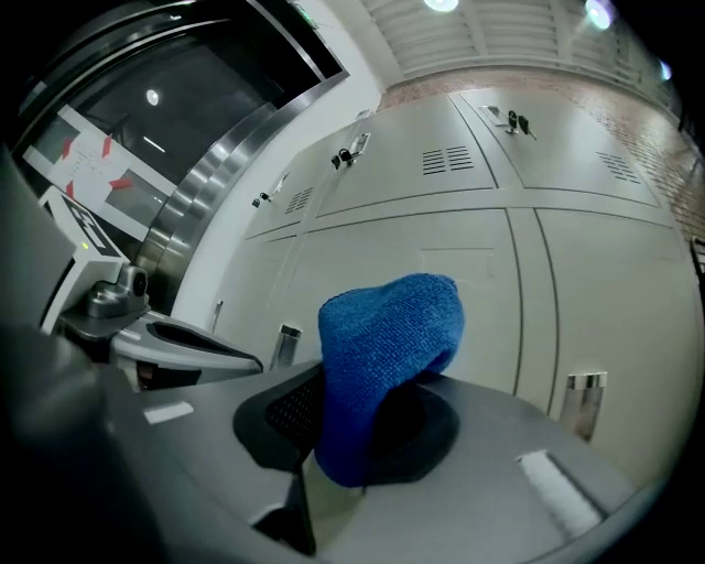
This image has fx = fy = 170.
How far away from the viewer does the blue cloth sit? Roughly is fine. Reply in plain English.
The blue cloth sits about 7cm away.
I'd like to know the distance between the point at (355, 253) and the point at (419, 142). Roughly is fine. Reply in plain English.
My estimate is 23cm.
How far into the scene is the door at (463, 277), counting from the camera? Roughly is fine. Reply in plain English.
12cm.
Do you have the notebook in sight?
No.
